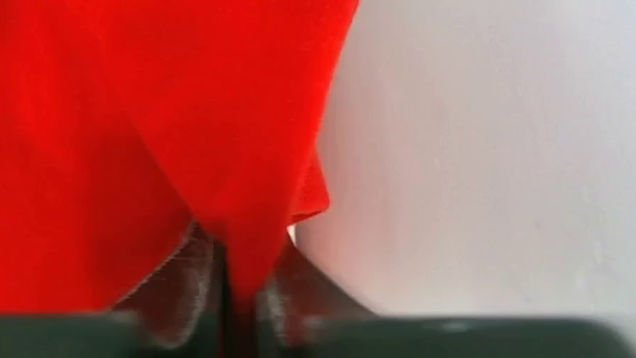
What forward advance puts the fingertips level with the red shirt @ (12, 50)? I need it in cm.
=> 4.3
Quick one: lateral offset from the jaws to the red shirt @ (12, 50)? I need it in cm. Positive means right.
=> -6.7
